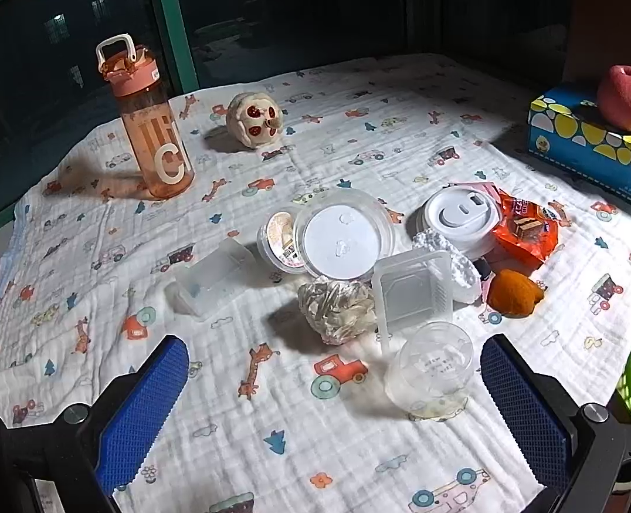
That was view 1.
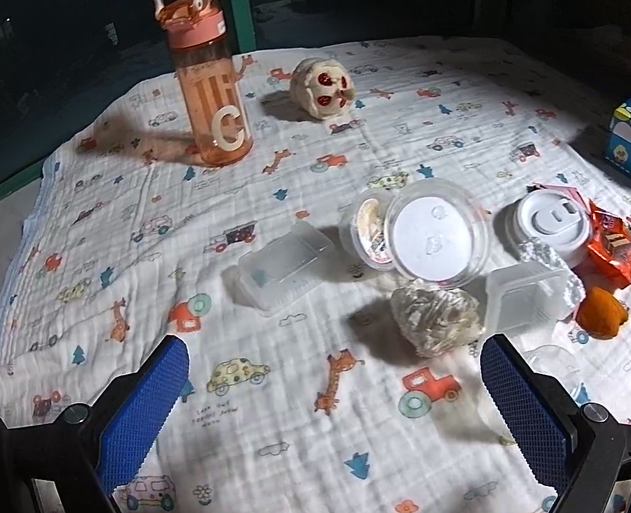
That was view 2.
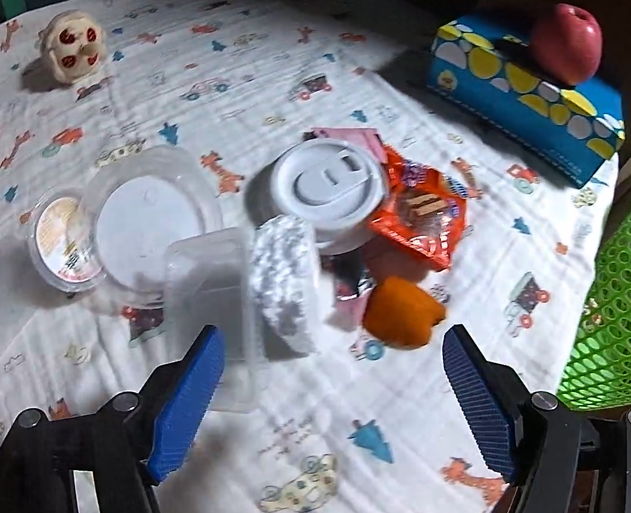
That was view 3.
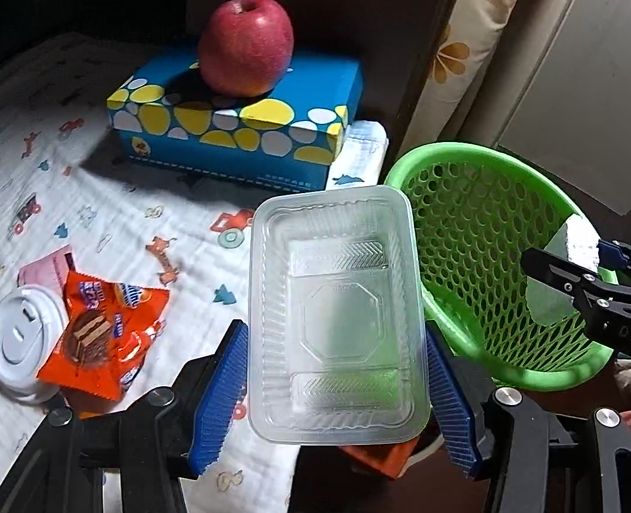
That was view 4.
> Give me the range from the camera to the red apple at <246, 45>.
23.7 centimeters.
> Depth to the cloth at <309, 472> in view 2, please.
20.7 centimeters.
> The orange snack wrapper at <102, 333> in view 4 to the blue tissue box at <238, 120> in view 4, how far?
19.2 centimeters.
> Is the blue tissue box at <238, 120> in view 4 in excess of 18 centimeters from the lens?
Yes.
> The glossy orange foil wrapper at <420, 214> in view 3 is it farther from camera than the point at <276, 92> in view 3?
No.
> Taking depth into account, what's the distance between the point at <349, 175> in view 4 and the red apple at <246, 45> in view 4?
17.0 centimeters.
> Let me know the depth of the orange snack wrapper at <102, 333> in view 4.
21.0 centimeters.
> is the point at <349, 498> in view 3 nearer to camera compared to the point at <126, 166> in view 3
Yes.
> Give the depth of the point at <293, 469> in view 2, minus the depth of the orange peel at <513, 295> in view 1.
-6.9 centimeters.
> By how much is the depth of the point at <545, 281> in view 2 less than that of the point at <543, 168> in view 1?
21.7 centimeters.
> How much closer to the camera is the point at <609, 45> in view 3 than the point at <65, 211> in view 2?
14.7 centimeters.
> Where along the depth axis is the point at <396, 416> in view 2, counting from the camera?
22.6 centimeters.
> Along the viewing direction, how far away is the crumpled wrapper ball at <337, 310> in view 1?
25.9 centimeters.
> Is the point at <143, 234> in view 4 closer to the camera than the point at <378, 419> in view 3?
No.
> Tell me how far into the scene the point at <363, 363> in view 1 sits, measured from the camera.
27.6 centimeters.
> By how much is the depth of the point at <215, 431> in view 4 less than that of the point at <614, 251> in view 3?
21.0 centimeters.
